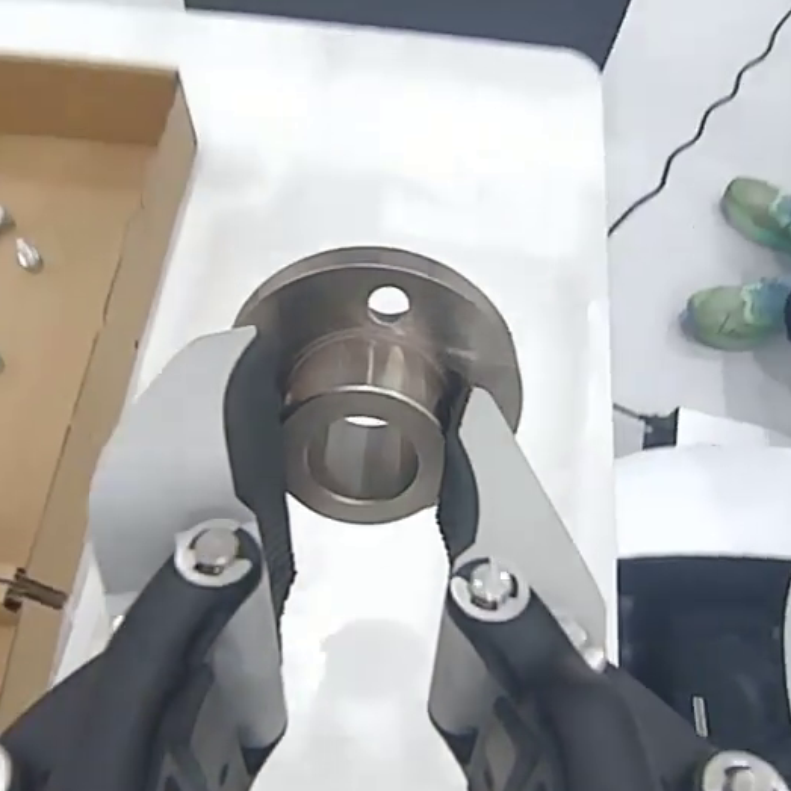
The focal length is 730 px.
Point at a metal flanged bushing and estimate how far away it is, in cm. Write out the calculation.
Position in the image: (383, 339)
Edges: (348, 248), (427, 504)
Apparent size = sqrt((427 - 348)**2 + (504 - 248)**2) = 268 px
Physical size ~ 4.9 cm
Distance = focal length * physical size / apparent size = 730 * 4.9 / 268 = 13.3 cm
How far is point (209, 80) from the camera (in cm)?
53.2
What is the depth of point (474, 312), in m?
0.12
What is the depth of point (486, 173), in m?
0.51
